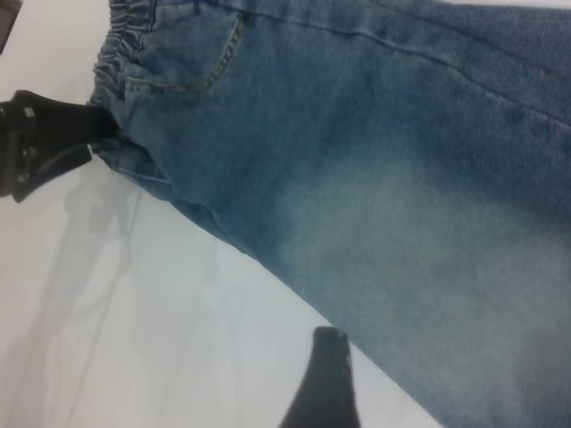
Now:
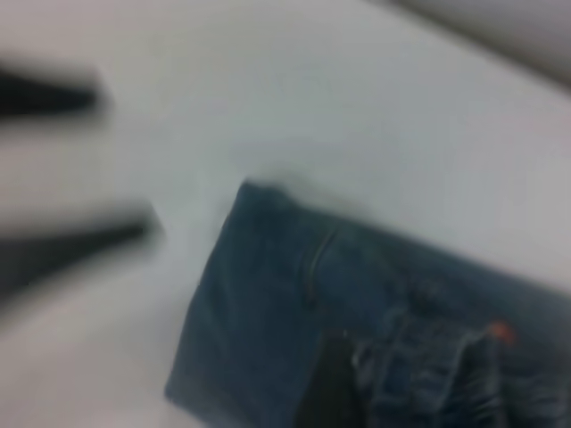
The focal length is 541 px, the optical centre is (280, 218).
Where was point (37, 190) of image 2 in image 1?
[79, 223]
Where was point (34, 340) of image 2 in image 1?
[91, 389]
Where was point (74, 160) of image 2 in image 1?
[106, 182]
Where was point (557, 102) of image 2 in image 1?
out of view
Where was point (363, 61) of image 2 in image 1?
out of view
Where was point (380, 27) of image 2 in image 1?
out of view
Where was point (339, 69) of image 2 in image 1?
out of view
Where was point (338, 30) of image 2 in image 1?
out of view
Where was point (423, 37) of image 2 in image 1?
out of view
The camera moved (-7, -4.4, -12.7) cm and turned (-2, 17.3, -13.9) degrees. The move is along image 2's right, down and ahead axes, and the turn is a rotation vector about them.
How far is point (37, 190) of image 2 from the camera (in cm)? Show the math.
Same point in image 1: (79, 223)
Lens distortion: small
With the camera's turn undone = (79, 223) rotated by (2, -17.3, 13.9) degrees = (-128, 124)
Parallax in x = -128 - 37 = -165 px
Pixels from centre = -128 - 280 = -408 px
Depth = (focal length * move right - pixels from centre * move ahead) / parallax = (541 * (-7) - (-408) * (-12.7)) / (-165) = (-3787 - 5181.6) / (-165) = -8968.6 / (-165) = 54.4 cm
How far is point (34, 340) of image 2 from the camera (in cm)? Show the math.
Same point in image 1: (91, 389)
Lens distortion: small
With the camera's turn undone = (91, 389) rotated by (2, -17.3, 13.9) degrees = (-160, 317)
Parallax in x = -160 - 34 = -194 px
Pixels from centre = -160 - 280 = -440 px
Depth = (focal length * move right - pixels from centre * move ahead) / parallax = (541 * (-7) - (-440) * (-12.7)) / (-194) = (-3787 - 5588) / (-194) = -9375 / (-194) = 48.3 cm
